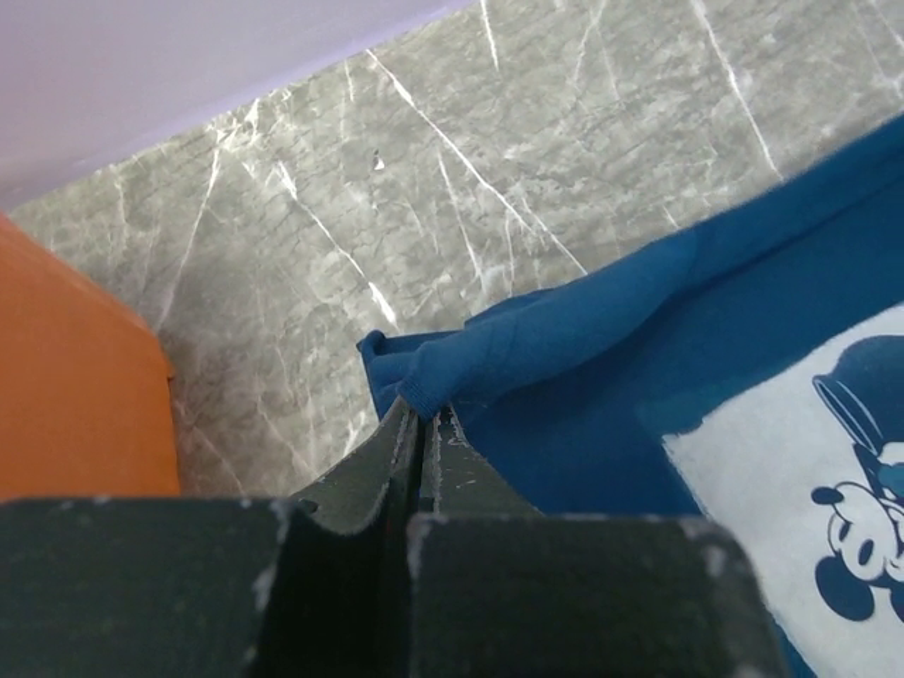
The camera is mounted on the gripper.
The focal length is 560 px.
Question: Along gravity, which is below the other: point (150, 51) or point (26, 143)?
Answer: Point (26, 143) is lower.

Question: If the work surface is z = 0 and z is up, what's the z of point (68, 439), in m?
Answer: Its height is 0.104 m.

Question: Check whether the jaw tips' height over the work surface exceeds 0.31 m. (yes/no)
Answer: No

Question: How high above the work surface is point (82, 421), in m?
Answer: It's 0.095 m up.

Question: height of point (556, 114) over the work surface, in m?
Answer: Its height is 0.000 m.

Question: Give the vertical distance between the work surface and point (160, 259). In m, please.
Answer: It's 0.000 m up.

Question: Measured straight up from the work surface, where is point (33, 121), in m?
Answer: Its height is 0.039 m.

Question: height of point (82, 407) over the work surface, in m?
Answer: It's 0.094 m up.

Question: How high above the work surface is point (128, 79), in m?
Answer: Its height is 0.041 m.

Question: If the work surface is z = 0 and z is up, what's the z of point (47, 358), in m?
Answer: Its height is 0.113 m.

